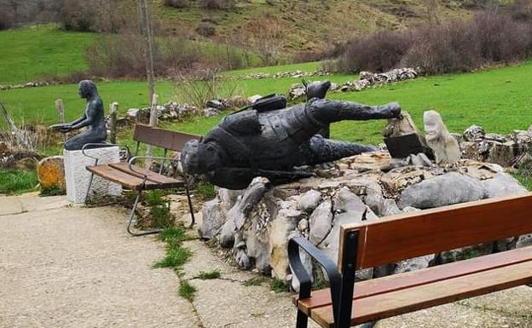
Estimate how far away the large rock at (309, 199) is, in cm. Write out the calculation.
Edges: (297, 200), (321, 200)
Actual size: about 17.2 cm
Size in pixels = 321 - 297 = 24 px
Focal length: about 650 px
Depth = focal length * actual size / size in pixels = 650 * 17.2 / 24 = 465.8 cm
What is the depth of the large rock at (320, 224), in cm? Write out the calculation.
Edges: (321, 202), (319, 243)
Actual size: about 29.1 cm
Size in pixels = sqrt((321 - 319)^2 + (243 - 202)^2) = 41 px
Depth = focal length * actual size / size in pixels = 650 * 29.1 / 41 = 461.3 cm
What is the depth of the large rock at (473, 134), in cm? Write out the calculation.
Edges: (463, 133), (485, 133)
Actual size: about 31.7 cm
Size in pixels = 485 - 463 = 22 px
Depth = focal length * actual size / size in pixels = 650 * 31.7 / 22 = 936.6 cm
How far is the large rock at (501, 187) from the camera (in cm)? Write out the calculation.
Edges: (485, 195), (525, 189)
Actual size: about 32.8 cm
Size in pixels = sqrt((525 - 485)^2 + (195 - 189)^2) = 40 px
Depth = focal length * actual size / size in pixels = 650 * 32.8 / 40 = 533.0 cm
